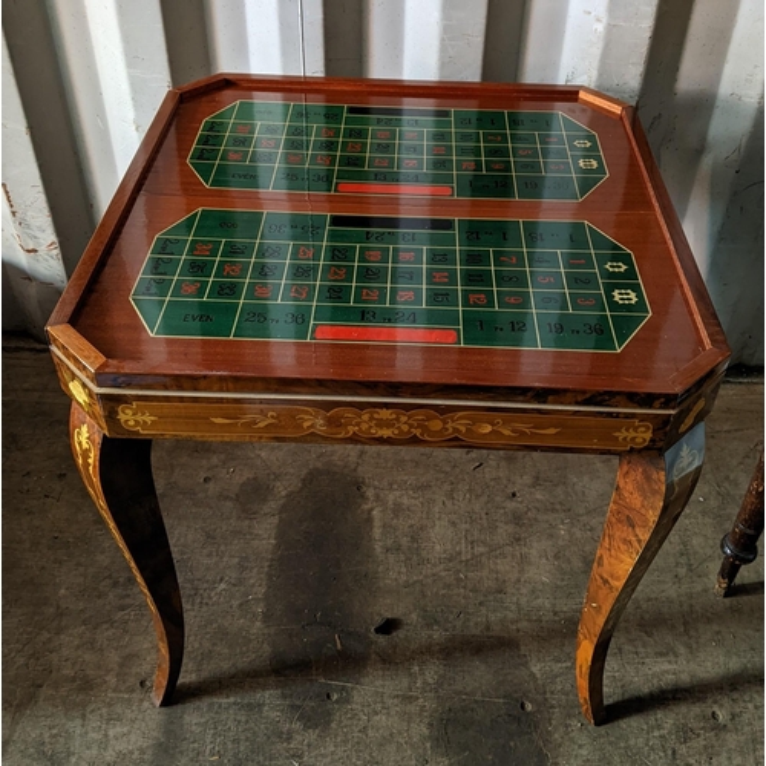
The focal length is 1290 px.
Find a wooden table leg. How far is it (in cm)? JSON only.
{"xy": [134, 533], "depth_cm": 176.0}
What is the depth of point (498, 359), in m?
1.571
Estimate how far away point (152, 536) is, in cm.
179.6
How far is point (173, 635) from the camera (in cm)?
193.9
